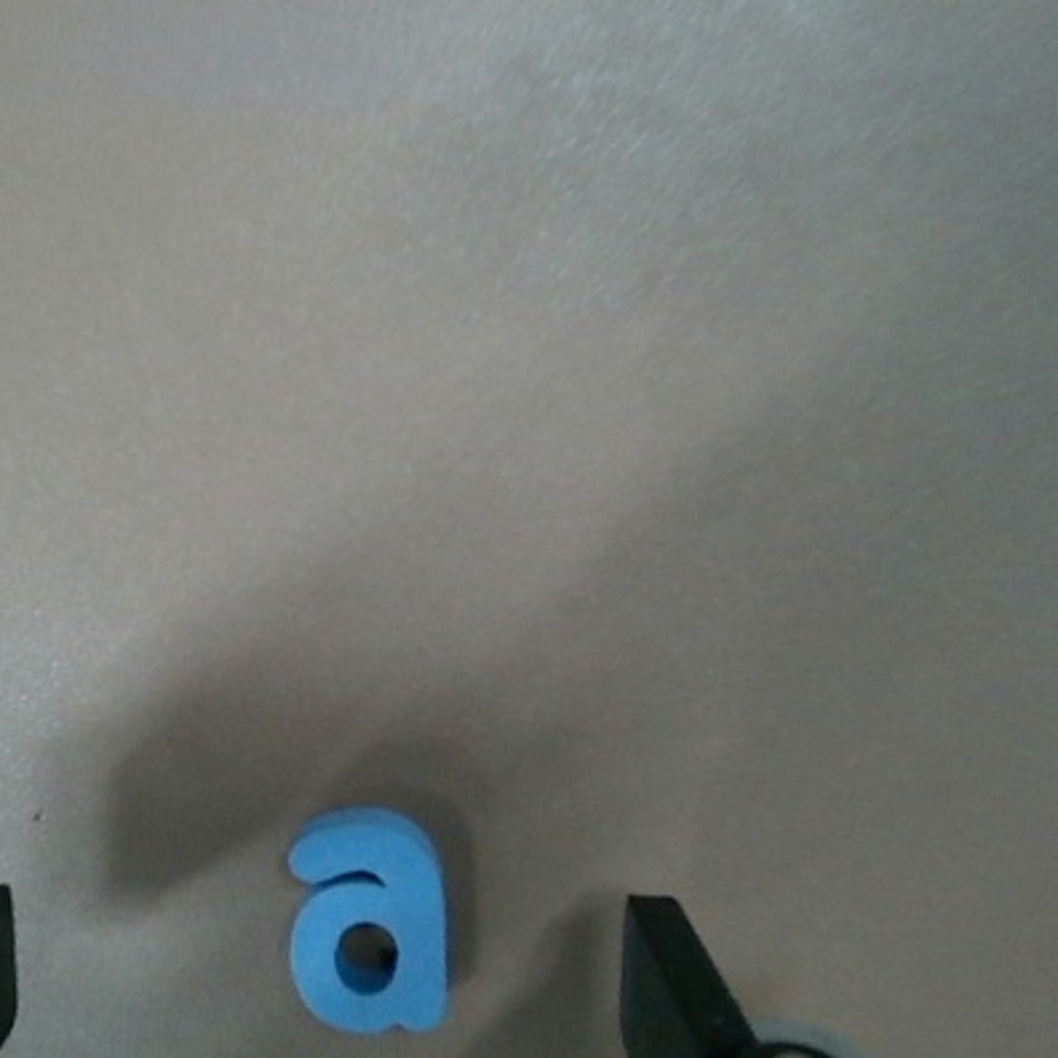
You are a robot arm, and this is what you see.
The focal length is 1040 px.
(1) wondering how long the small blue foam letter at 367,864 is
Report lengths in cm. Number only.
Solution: 3.4
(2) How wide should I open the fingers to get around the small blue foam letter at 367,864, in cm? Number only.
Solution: 2.2
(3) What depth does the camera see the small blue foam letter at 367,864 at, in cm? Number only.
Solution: 15.6
